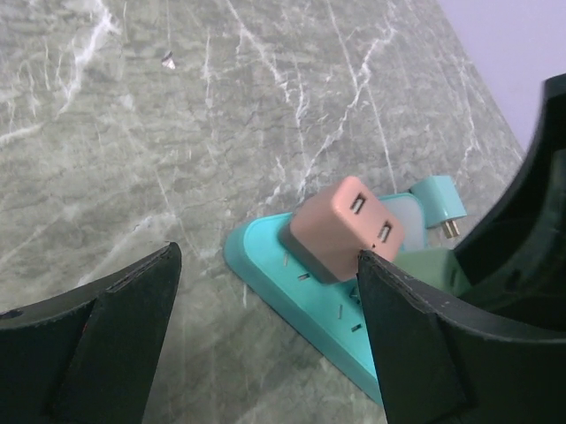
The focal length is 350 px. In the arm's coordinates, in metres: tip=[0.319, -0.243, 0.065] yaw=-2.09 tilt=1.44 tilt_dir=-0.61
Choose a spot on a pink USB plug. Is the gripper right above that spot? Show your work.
Pink USB plug: pixel (342, 221)
Spot straight below the gripper: (217, 286)
Gap right in the image ~ 0.020 m
Gap up in the image ~ 0.011 m
Image right, in the arm's axes = (cos(yaw), sin(yaw)) = (cos(-2.09), sin(-2.09)) = (-0.496, -0.868)
Image up, in the arm's axes = (-sin(yaw), cos(yaw)) = (0.868, -0.496)
Move = gap right * image right + gap up * image up = 0.020 * (-0.496, -0.868) + 0.011 * (0.868, -0.496) = (0.000, -0.023) m
New position = tip + move = (0.319, -0.243) + (0.000, -0.023) = (0.319, -0.266) m
Distance to move = sqrt(0.000**2 + (-0.023)**2) = 0.023 m
Lined up (within 0.02 m)? 0.023 >= 0.02, so no
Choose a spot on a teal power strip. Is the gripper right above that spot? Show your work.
Teal power strip: pixel (325, 313)
Spot straight below the gripper: (217, 286)
Gap right in the image ~ 0.049 m
Gap up in the image ~ -0.013 m
Image right, in the arm's axes = (cos(yaw), sin(yaw)) = (cos(-2.09), sin(-2.09)) = (-0.496, -0.868)
Image up, in the arm's axes = (-sin(yaw), cos(yaw)) = (0.868, -0.496)
Move = gap right * image right + gap up * image up = 0.049 * (-0.496, -0.868) + (-0.013) * (0.868, -0.496) = (-0.036, -0.036) m
New position = tip + move = (0.319, -0.243) + (-0.036, -0.036) = (0.283, -0.279) m
Distance to move = sqrt((-0.036)**2 + (-0.036)**2) = 0.051 m
Lined up (within 0.02 m)? 0.051 >= 0.02, so no
